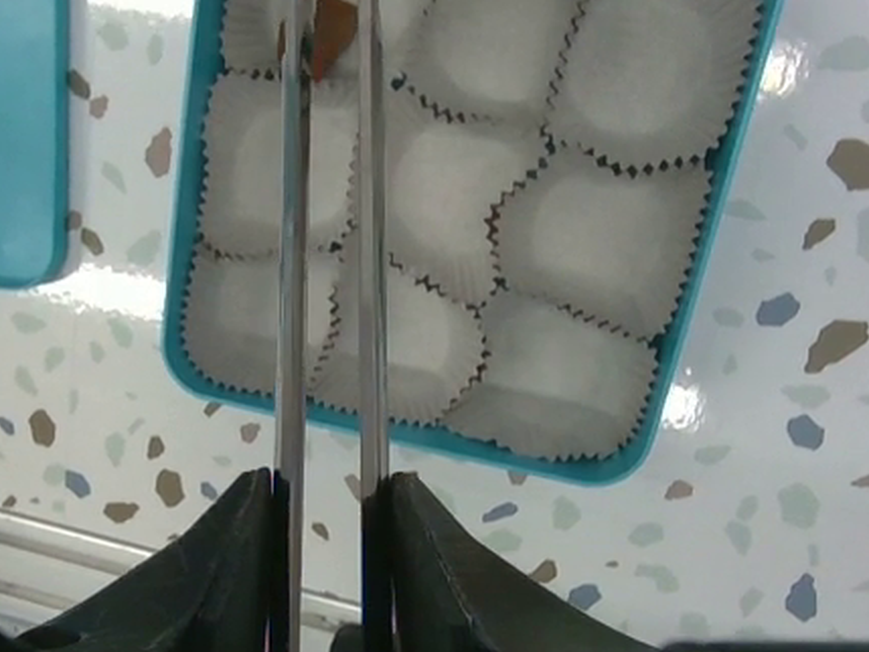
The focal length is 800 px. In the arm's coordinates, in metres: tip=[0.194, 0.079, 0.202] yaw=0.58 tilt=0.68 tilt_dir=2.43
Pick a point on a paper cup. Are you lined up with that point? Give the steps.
Paper cup: pixel (594, 239)
Where the gripper would land, going straight down: (433, 339)
Offset right in the picture ≈ 0.059 m
Offset up in the picture ≈ 0.039 m
Picture right, in the arm's axes = (cos(yaw), sin(yaw)) = (cos(0.58), sin(0.58)) = (0.836, 0.548)
Picture up, in the arm's axes = (-sin(yaw), cos(yaw)) = (-0.548, 0.836)
Move = offset right × picture right + offset up × picture up = 0.059 × (0.836, 0.548) + 0.039 × (-0.548, 0.836) = (0.028, 0.065) m
Goal = tip + move = (0.194, 0.079) + (0.028, 0.065) = (0.222, 0.144) m
Distance to move = √(0.028² + 0.065²) = 0.071 m
Lined up (within 0.02 m)? 0.071 ≥ 0.02, so no
